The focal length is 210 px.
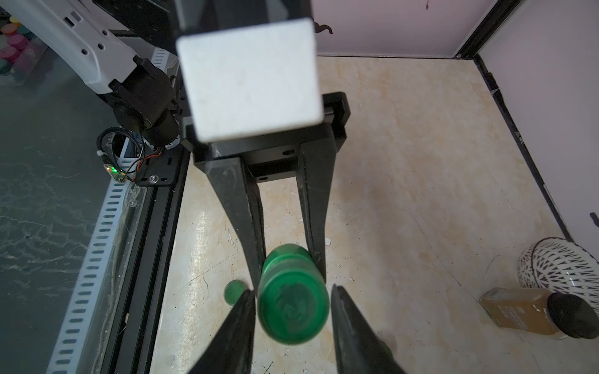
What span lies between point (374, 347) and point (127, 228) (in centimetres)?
42.2

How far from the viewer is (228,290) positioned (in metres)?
0.32

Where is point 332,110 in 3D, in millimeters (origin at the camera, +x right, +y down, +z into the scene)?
(24, -38, 124)

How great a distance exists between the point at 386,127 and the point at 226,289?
0.43 m

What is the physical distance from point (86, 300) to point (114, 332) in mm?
65

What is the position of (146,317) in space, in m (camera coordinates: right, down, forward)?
(-0.218, 0.192, 0.315)

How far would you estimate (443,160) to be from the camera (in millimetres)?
440

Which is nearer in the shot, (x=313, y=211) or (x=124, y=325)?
(x=313, y=211)

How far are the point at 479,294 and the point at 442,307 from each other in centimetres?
7.1

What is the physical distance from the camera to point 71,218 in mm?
356

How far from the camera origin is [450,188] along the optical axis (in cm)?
41.6

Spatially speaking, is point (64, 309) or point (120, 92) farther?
point (64, 309)

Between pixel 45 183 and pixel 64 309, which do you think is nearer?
pixel 64 309

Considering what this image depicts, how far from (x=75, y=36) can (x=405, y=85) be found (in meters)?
0.60

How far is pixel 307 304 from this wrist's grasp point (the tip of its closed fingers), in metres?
0.006

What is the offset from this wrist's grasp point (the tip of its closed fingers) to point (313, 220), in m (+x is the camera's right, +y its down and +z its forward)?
(0.011, -0.030, 0.020)

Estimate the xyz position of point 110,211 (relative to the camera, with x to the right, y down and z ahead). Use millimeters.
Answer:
(-315, 51, 364)

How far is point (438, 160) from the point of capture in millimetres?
439

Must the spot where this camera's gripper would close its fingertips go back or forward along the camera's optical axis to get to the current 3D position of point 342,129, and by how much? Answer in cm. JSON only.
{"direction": "forward", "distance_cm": 4.1}

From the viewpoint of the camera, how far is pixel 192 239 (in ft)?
1.17

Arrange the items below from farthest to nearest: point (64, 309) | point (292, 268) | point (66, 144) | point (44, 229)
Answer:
1. point (66, 144)
2. point (44, 229)
3. point (64, 309)
4. point (292, 268)

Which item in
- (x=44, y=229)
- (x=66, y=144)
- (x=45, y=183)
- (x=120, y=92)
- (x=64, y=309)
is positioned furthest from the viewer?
(x=66, y=144)

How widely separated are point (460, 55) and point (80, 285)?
0.99 m

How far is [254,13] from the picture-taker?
0.04 metres

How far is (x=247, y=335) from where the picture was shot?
0.08 m

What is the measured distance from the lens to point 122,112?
0.30 m

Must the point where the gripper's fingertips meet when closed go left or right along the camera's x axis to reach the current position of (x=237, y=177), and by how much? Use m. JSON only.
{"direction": "left", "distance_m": 0.029}
